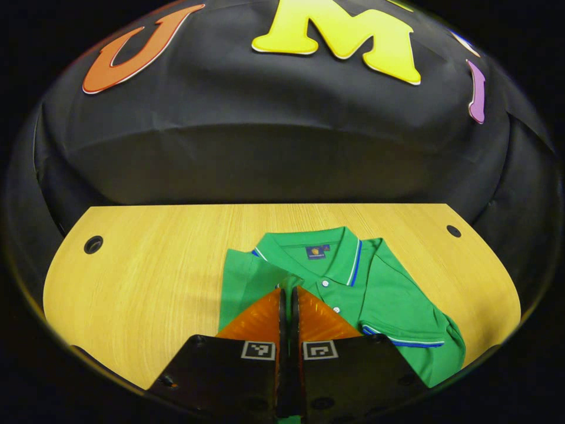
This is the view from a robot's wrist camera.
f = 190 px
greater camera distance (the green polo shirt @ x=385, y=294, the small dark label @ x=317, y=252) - The small dark label.
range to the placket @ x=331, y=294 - 19.9 cm.
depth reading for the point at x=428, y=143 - 28.8 cm.
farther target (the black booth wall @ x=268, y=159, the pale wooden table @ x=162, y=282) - The black booth wall.
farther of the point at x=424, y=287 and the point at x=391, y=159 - The point at x=391, y=159.
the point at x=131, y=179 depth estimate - 27.6 cm.
